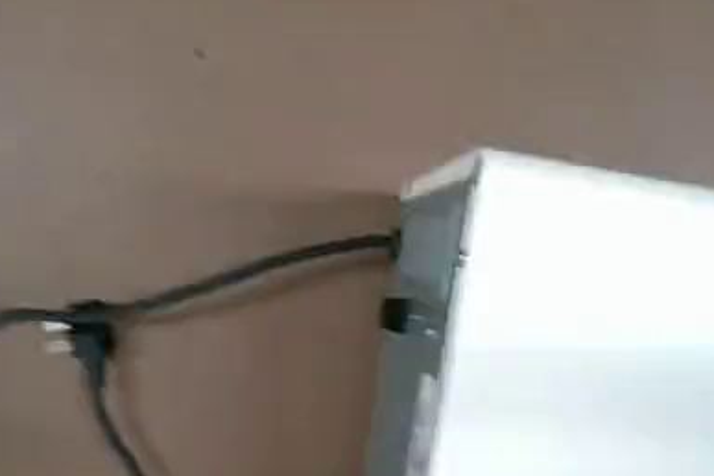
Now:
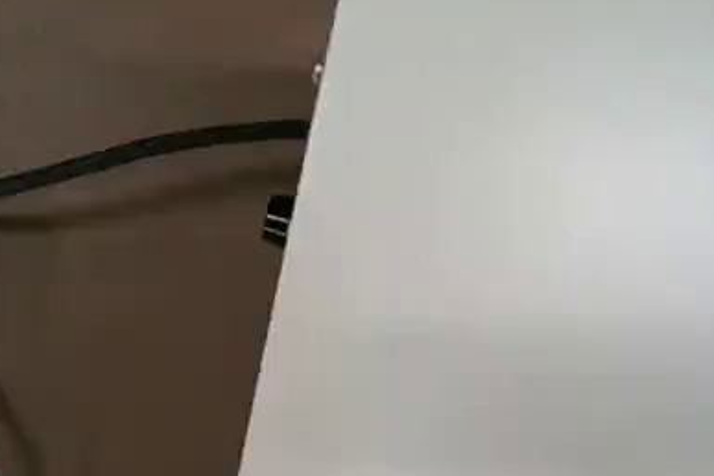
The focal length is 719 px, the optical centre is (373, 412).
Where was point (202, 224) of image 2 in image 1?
[300, 308]
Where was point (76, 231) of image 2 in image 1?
[207, 322]
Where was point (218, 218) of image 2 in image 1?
[312, 303]
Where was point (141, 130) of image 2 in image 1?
[252, 245]
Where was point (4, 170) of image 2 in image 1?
[151, 283]
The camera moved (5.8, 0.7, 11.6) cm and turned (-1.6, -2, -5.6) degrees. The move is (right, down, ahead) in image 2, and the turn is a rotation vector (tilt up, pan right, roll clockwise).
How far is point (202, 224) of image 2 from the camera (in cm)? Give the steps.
Match in image 1: (300, 308)
Lens distortion: small
Corrected for the turn = (300, 308) rotated by (1.6, 2, 5.6) degrees = (336, 282)
Shift in x = 336 - 202 = 134 px
Pixels from centre = 336 - 373 = -37 px
Depth = (focal length * move right - pixels from centre * move ahead) / shift = (719 * 5.8 - (-37) * 11.6) / 134 = (4170.2 - (-429.2)) / 134 = 4599.4 / 134 = 34.3 cm
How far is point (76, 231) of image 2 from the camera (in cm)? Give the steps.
Match in image 1: (207, 322)
Lens distortion: small
Corrected for the turn = (207, 322) rotated by (1.6, 2, 5.6) degrees = (243, 288)
Shift in x = 243 - 76 = 167 px
Pixels from centre = 243 - 373 = -130 px
Depth = (focal length * move right - pixels from centre * move ahead) / shift = (719 * 5.8 - (-130) * 11.6) / 167 = (4170.2 - (-1508)) / 167 = 5678.2 / 167 = 34.0 cm
